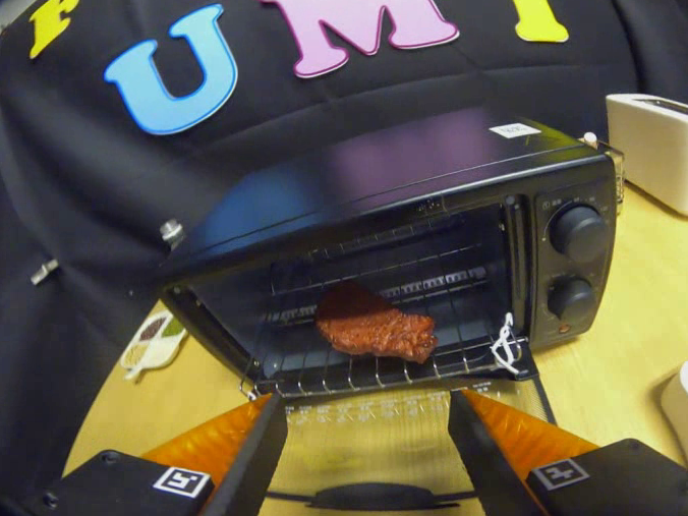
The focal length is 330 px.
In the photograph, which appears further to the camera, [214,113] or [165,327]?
[214,113]

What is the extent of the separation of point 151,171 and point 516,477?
2.777 ft

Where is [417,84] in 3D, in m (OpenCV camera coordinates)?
(0.147, -0.412, 0.592)

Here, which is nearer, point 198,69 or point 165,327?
point 165,327

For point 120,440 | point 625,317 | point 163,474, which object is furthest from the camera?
point 120,440

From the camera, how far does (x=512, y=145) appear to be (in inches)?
7.24

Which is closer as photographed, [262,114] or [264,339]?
[264,339]

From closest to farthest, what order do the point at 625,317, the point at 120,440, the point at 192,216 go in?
the point at 625,317 < the point at 120,440 < the point at 192,216

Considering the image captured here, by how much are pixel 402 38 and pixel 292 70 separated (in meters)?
0.240

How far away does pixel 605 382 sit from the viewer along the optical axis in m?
0.185

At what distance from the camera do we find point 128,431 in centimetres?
33.1

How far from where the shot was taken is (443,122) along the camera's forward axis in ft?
0.946

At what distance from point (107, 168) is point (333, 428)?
2.651 feet

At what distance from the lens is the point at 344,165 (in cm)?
25.6

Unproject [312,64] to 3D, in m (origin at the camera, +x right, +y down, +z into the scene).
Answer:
(-0.069, -0.455, 0.575)

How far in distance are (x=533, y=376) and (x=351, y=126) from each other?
62.3cm

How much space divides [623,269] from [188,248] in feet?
1.387

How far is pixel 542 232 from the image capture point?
0.166 m

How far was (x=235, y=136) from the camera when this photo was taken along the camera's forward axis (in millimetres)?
656

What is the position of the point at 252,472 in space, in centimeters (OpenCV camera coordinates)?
(-3.2, 8.3, 8.8)

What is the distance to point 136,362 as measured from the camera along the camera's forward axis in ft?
1.417

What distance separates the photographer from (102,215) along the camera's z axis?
2.253ft

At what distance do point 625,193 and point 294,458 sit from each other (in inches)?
23.84
